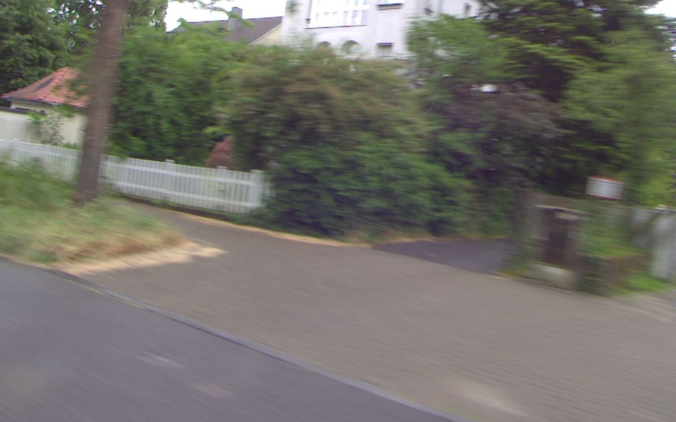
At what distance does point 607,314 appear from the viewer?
23.5ft

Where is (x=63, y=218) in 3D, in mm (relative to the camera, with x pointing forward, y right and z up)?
(7826, -3758, -87)

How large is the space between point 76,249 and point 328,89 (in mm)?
5004

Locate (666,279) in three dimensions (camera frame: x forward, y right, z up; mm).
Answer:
(10928, 6512, -1315)

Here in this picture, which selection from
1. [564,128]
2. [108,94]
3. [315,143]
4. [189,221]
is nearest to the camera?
[108,94]

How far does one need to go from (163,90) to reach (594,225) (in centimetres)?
962

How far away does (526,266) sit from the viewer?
29.6 feet

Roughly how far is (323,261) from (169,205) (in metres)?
5.26

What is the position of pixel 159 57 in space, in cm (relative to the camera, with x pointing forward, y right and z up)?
(1389, -442, 367)

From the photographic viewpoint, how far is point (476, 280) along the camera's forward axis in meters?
8.20

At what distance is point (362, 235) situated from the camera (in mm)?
10380

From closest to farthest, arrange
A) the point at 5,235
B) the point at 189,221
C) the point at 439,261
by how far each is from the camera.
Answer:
1. the point at 5,235
2. the point at 439,261
3. the point at 189,221

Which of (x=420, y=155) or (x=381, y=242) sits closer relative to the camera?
(x=381, y=242)

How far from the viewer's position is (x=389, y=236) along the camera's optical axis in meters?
11.1

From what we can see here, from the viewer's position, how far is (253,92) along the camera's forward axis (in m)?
11.5

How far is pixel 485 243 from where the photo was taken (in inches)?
487

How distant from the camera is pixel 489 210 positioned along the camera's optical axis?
1467 centimetres

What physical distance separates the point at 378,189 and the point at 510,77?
795 centimetres

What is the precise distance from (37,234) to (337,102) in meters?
5.05

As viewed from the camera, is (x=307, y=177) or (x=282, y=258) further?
(x=307, y=177)

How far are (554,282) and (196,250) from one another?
17.5 feet

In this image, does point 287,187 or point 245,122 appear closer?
point 287,187

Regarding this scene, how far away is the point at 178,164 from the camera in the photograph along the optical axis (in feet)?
44.1
